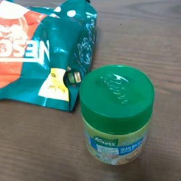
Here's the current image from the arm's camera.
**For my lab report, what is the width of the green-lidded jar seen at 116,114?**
6.0 cm.

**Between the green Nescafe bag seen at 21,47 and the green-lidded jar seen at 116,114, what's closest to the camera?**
The green-lidded jar.

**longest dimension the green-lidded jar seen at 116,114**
9.9 cm.

